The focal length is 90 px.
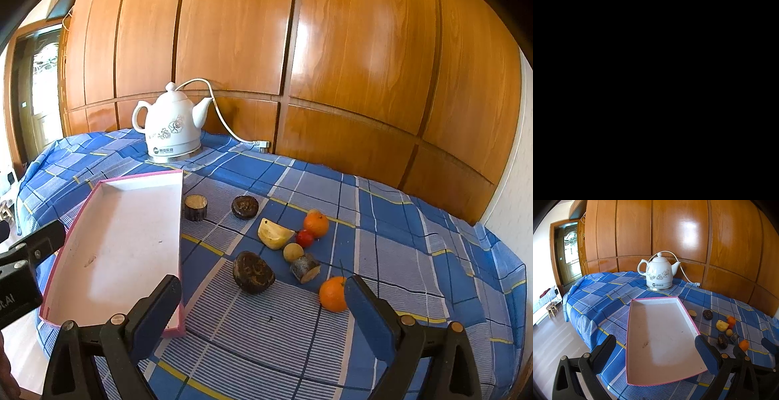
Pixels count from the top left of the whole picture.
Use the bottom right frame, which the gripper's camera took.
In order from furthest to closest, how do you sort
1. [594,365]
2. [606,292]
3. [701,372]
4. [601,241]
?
[601,241], [606,292], [701,372], [594,365]

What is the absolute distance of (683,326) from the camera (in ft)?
0.940

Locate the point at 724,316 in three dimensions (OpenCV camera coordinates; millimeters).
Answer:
(309, 38, 338)

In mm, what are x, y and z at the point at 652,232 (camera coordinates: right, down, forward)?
(-19, -518, 510)

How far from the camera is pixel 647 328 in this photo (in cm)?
28.4

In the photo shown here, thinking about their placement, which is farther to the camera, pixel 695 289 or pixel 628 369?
pixel 695 289

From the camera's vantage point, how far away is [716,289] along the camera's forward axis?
52.0 centimetres

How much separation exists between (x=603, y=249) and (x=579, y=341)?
1060 millimetres

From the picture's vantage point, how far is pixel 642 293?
1.529 feet

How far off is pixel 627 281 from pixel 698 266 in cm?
48.6

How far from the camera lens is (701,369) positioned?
6.74 inches

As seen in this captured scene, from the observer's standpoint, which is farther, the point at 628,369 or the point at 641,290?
the point at 641,290

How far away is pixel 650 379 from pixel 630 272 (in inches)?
30.69

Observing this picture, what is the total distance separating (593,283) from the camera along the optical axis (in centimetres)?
63.8

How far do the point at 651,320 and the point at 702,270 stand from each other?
45.8 centimetres

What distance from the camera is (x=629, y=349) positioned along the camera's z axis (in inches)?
8.57

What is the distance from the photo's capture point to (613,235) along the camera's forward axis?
62.7 cm
